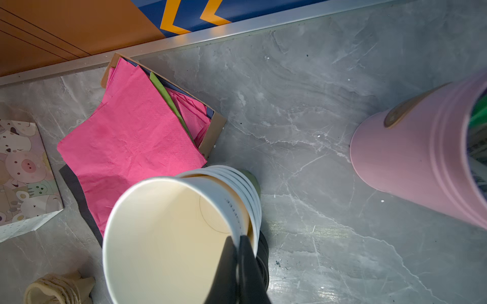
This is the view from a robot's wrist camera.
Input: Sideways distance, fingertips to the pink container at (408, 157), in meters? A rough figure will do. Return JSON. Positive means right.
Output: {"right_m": 0.14}
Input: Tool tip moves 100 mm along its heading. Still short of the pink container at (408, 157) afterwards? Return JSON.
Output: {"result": false}
